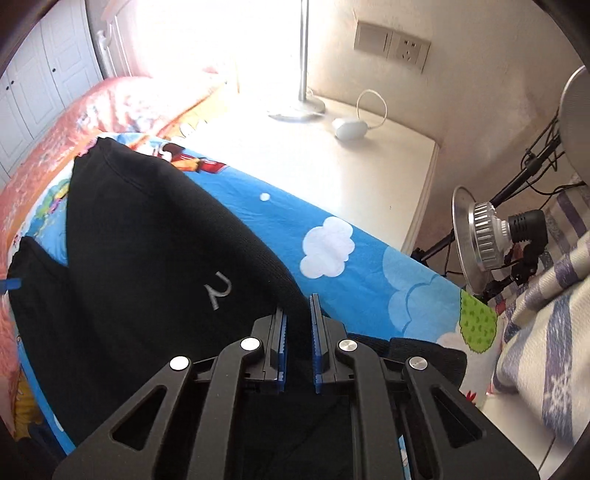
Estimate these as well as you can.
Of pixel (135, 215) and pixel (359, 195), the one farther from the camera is pixel (359, 195).
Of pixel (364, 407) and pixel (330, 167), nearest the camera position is pixel (364, 407).
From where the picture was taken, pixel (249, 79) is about 23 inches away.
